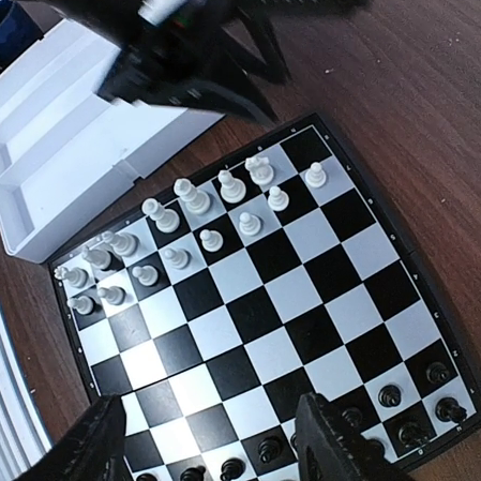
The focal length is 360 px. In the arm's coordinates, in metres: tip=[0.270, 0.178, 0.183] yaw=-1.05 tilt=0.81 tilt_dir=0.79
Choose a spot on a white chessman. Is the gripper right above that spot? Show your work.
White chessman: at (197, 201)
Where the gripper would land: (273, 376)
Gap right in the picture ≈ -0.049 m
Gap up in the picture ≈ 0.131 m
Picture right, in the arm's axes = (cos(yaw), sin(yaw)) = (cos(-1.05), sin(-1.05)) = (0.498, -0.867)
Picture up, in the arm's axes = (-sin(yaw), cos(yaw)) = (0.867, 0.498)
Move = gap right × picture right + gap up × picture up = -0.049 × (0.498, -0.867) + 0.131 × (0.867, 0.498) = (0.089, 0.108) m
Target = tip + move = (0.270, 0.178) + (0.089, 0.108) = (0.359, 0.286) m
Distance to move = √(0.089² + 0.108²) = 0.140 m
Lined up (within 0.02 m)? 0.140 ≥ 0.02, so no
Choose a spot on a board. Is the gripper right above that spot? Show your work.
Board: at (326, 303)
Where the gripper would land: (273, 376)
Gap right in the picture ≈ 0.040 m
Gap up in the picture ≈ 0.047 m
Picture right, in the arm's axes = (cos(yaw), sin(yaw)) = (cos(-1.05), sin(-1.05)) = (0.498, -0.867)
Picture up, in the arm's axes = (-sin(yaw), cos(yaw)) = (0.867, 0.498)
Move = gap right × picture right + gap up × picture up = 0.040 × (0.498, -0.867) + 0.047 × (0.867, 0.498) = (0.061, -0.011) m
Target = tip + move = (0.270, 0.178) + (0.061, -0.011) = (0.331, 0.167) m
Distance to move = √(0.061² + (-0.011)²) = 0.062 m
Lined up (within 0.02 m)? 0.062 ≥ 0.02, so no
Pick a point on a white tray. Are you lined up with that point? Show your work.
White tray: at (64, 151)
Where the gripper would land: (273, 376)
Gap right in the picture ≈ -0.207 m
Gap up in the picture ≈ 0.222 m
Picture right, in the arm's axes = (cos(yaw), sin(yaw)) = (cos(-1.05), sin(-1.05)) = (0.498, -0.867)
Picture up, in the arm's axes = (-sin(yaw), cos(yaw)) = (0.867, 0.498)
Move = gap right × picture right + gap up × picture up = -0.207 × (0.498, -0.867) + 0.222 × (0.867, 0.498) = (0.089, 0.290) m
Target = tip + move = (0.270, 0.178) + (0.089, 0.290) = (0.359, 0.468) m
Distance to move = √(0.089² + 0.290²) = 0.303 m
Lined up (within 0.02 m)? 0.303 ≥ 0.02, so no
